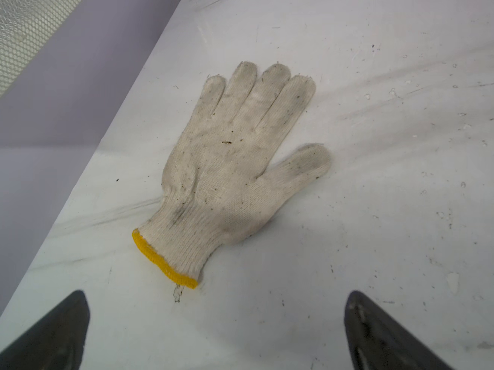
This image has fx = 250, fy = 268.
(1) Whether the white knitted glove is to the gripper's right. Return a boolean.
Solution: true
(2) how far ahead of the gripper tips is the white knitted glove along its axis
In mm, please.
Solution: 134 millimeters
